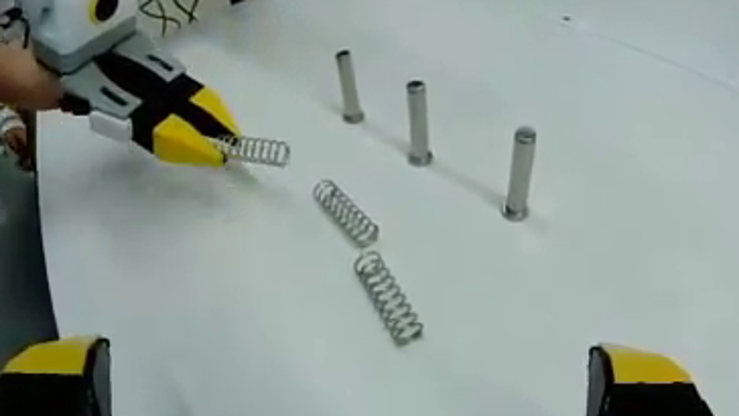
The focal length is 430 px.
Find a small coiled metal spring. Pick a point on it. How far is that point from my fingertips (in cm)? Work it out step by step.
Where the fingertips would meet: at (353, 360), depth ≈ 12.5 cm
Small coiled metal spring: at (238, 149), depth ≈ 27.0 cm
Forward = object depth - fingertip depth = 27.0 - 12.5 = 14.5 cm
Right of the fingertips ≈ -6.9 cm
Down from the fingertips ≈ -7.1 cm
Total distance = √(forward² + right² + down²) = √(14.5² + (-6.9)² + (-7.1)²) = 17.6 cm
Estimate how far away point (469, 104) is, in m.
0.338
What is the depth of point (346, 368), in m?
0.183
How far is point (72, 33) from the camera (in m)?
0.232
